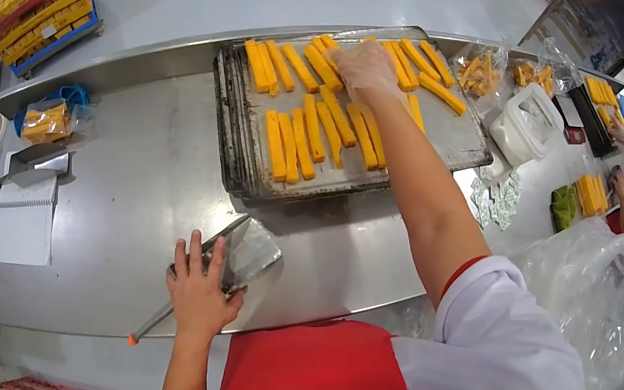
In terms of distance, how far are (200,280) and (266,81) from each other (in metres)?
0.357

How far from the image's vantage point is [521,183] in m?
0.716

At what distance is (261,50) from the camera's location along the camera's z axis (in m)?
0.535

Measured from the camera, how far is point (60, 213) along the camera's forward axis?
20.08 inches

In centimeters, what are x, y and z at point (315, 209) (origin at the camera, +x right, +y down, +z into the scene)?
(0.7, 2.9, 60.5)

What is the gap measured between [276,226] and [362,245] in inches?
7.04

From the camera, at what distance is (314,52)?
0.548 m

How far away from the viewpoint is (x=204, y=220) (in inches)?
22.15

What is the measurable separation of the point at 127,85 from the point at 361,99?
1.847 feet

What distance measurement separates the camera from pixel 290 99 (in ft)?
1.752

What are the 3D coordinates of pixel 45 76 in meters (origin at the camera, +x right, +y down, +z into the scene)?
(-1.576, -0.706, 1.209)

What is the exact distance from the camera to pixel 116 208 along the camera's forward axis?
0.540m

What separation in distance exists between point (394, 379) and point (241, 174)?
0.379m

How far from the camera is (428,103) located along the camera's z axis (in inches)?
22.41

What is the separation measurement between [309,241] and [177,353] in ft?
1.076

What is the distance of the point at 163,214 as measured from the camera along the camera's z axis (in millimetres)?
556

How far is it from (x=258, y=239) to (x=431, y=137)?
0.379m

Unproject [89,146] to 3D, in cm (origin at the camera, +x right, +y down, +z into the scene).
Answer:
(-50.5, -10.7, 56.1)
